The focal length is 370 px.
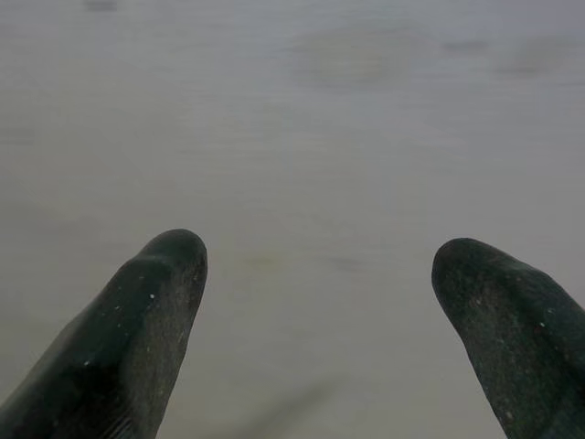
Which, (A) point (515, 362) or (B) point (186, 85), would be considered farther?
(B) point (186, 85)

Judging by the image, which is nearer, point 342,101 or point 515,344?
point 515,344

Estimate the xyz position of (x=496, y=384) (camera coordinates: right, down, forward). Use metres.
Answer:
(0.040, 0.034, 0.076)

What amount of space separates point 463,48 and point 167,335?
0.234m

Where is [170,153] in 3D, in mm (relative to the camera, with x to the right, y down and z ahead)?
(-106, -53, 307)

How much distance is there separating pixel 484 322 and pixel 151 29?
0.277 meters

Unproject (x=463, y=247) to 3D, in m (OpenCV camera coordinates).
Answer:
(0.041, 0.007, 0.093)

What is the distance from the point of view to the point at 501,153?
9.91 inches

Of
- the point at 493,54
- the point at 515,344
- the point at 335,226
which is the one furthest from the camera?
the point at 335,226

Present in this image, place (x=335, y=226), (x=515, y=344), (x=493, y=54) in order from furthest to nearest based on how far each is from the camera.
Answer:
(x=335, y=226) > (x=493, y=54) > (x=515, y=344)

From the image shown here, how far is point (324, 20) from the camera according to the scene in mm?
236

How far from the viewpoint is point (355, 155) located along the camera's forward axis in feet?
0.901

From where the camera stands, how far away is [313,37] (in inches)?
9.52

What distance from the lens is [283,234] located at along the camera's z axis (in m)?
0.322

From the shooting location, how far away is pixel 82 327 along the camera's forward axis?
6.0 cm

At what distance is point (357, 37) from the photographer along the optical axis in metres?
0.237

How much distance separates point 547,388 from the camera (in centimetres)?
6.2

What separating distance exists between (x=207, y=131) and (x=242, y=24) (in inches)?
3.24

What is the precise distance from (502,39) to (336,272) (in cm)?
20.4

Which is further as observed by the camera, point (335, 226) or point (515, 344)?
point (335, 226)

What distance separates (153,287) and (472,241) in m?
0.075

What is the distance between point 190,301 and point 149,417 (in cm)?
2.7

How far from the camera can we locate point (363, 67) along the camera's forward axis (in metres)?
0.245
